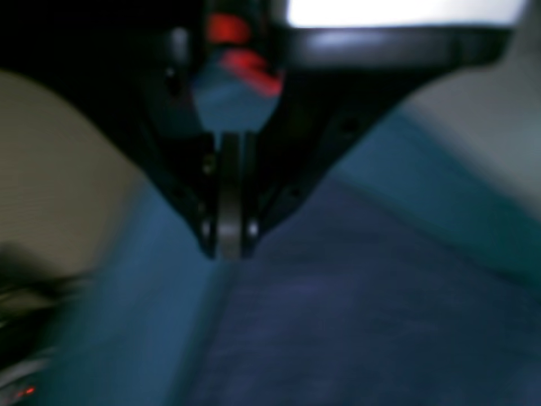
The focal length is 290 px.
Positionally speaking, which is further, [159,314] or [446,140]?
[446,140]

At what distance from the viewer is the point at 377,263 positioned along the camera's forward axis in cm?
29.3

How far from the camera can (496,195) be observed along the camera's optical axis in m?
0.43

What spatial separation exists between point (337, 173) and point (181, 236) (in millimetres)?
174

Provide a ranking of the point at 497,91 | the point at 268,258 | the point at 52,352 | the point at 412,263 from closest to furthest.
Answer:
the point at 52,352 < the point at 268,258 < the point at 412,263 < the point at 497,91

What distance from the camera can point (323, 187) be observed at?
0.925ft

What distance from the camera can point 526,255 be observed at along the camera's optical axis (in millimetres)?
444

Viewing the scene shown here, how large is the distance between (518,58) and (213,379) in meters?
0.69

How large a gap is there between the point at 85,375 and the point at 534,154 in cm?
64.9

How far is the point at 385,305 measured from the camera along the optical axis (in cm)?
28.5

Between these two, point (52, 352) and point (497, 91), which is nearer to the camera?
point (52, 352)

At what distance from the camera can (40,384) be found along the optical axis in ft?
0.47

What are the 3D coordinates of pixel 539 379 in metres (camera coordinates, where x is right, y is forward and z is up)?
(0.332, 0.399, -0.218)

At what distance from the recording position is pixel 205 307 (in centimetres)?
19.5

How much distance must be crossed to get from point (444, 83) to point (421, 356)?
339 mm

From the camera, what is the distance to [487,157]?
0.45 meters

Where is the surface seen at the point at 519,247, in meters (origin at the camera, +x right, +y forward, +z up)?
(0.322, 0.438, -0.058)

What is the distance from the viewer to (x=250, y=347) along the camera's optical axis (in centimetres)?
20.7

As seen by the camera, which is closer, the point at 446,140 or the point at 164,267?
the point at 164,267

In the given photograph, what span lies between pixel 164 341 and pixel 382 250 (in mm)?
217

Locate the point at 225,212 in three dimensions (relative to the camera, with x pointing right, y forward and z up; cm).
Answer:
(-1.4, 8.8, -0.3)

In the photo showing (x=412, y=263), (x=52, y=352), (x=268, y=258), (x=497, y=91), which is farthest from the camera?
(x=497, y=91)

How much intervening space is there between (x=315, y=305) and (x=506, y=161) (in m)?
0.39
